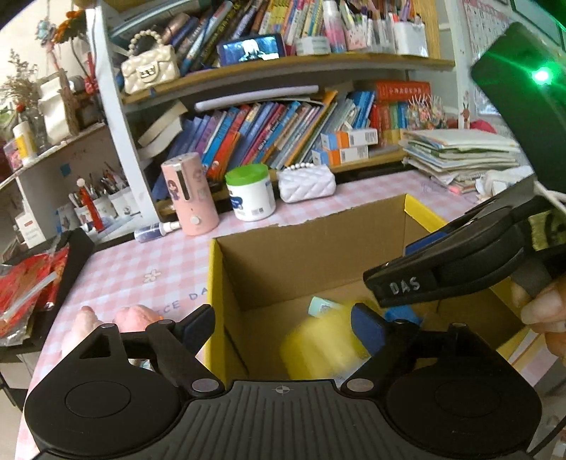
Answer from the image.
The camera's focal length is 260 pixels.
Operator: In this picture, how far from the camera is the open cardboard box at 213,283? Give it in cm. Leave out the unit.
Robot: 22.3
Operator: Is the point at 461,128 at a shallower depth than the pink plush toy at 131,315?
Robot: no
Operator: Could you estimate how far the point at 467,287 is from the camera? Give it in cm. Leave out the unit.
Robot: 9.4
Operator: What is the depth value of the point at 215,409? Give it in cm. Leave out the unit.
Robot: 5.0
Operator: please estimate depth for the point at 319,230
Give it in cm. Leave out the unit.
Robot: 30.1
